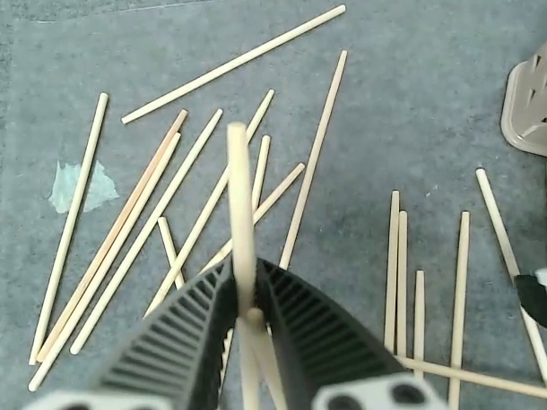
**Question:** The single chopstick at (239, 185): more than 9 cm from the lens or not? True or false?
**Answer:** True.

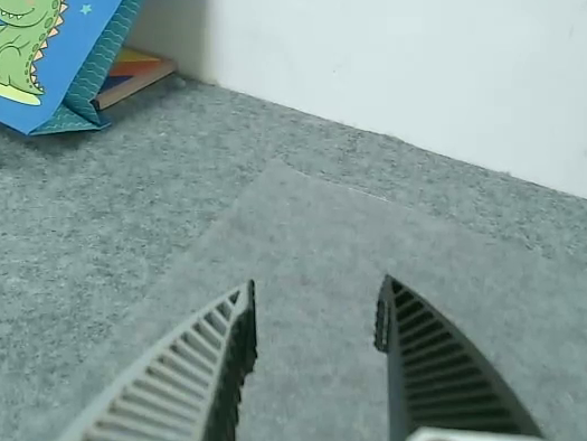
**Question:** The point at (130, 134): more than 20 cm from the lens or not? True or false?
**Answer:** True.

